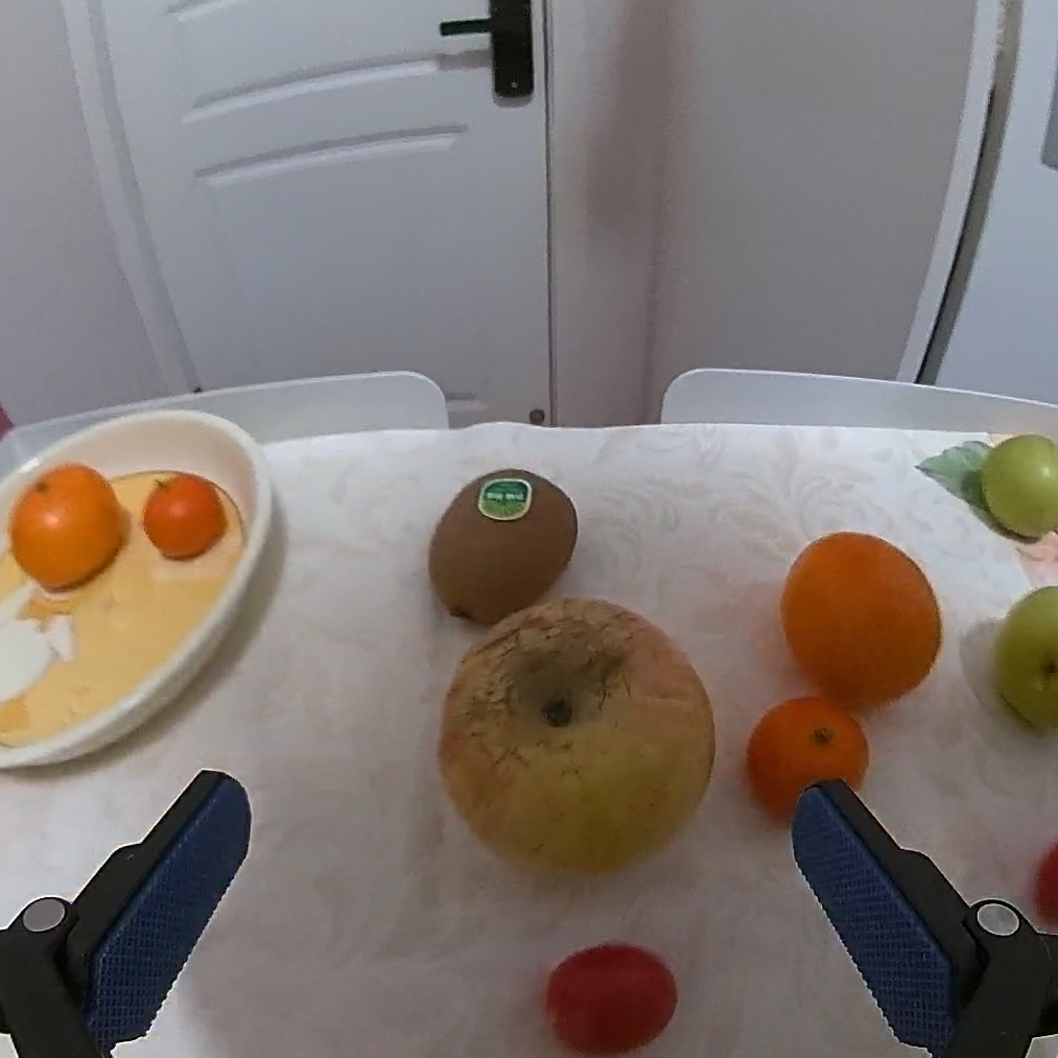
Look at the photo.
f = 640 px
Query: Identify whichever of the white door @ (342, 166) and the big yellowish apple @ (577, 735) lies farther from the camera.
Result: the white door
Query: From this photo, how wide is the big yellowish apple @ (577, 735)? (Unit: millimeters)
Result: 65 millimeters
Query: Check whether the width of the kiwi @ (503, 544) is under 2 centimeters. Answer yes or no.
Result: no
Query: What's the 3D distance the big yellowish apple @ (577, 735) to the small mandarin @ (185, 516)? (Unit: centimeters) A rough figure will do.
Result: 19 centimeters
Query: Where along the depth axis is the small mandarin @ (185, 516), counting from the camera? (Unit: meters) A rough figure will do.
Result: 0.23 meters
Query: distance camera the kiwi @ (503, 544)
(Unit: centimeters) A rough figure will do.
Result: 21 centimeters
